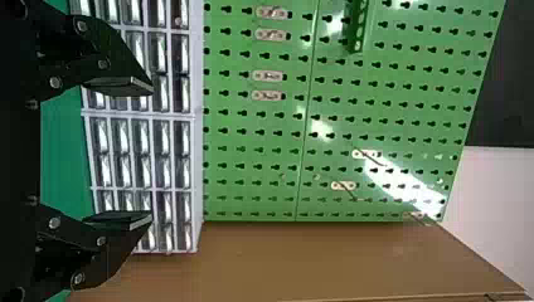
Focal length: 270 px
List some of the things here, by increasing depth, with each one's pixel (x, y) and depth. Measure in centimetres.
1. white storage rack: [145, 152], 59.1 cm
2. green metal bracket: [355, 16], 68.2 cm
3. green pegboard: [320, 110], 76.6 cm

